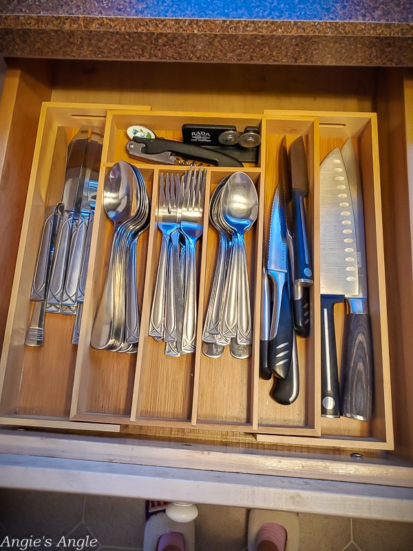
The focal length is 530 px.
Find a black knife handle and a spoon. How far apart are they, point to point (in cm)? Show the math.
Black knife handle: pixel (330, 358), depth ≈ 55.1 cm
Spoon: pixel (119, 217), depth ≈ 58.1 cm
Difference in the image plane ≈ 26.8 cm
Depth difference = 58.1 - 55.1 = 3.0 cm
Total distance = √(difference in the image plane² + depth difference²) = √(26.8² + 3.0²) = 27.0 cm
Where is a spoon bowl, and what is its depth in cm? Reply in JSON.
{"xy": [239, 202], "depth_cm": 57.8}
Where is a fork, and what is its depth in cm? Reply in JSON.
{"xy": [191, 240], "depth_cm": 58.5}
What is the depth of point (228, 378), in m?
0.571
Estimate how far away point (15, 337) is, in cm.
55.9
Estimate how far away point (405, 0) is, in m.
0.450
